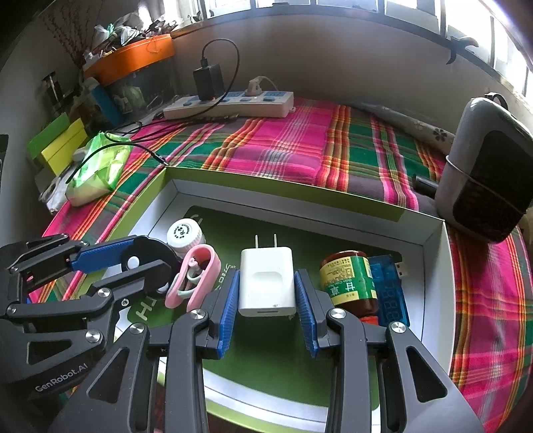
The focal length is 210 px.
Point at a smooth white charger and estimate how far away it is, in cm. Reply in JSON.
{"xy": [267, 272], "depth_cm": 11.4}
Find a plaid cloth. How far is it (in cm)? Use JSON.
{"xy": [328, 145], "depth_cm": 23.6}
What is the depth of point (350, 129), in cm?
26.3
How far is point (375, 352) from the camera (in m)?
0.063
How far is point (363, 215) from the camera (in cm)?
13.5
